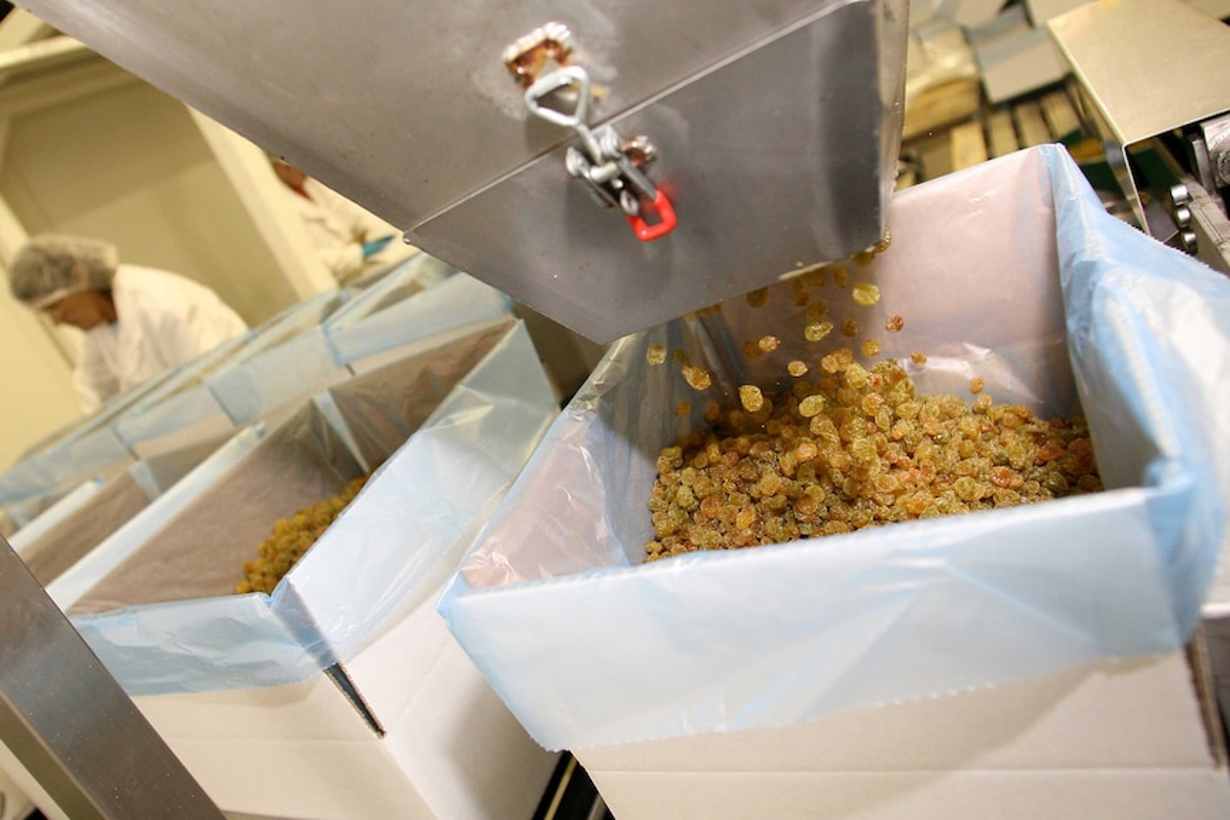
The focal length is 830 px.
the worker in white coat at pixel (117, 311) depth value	2.058 m.
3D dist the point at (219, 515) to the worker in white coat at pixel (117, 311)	1.268 m.
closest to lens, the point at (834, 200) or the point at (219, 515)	The point at (834, 200).
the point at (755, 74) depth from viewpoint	0.534 m.
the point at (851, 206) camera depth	0.570 m.
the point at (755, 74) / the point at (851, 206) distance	0.111 m.
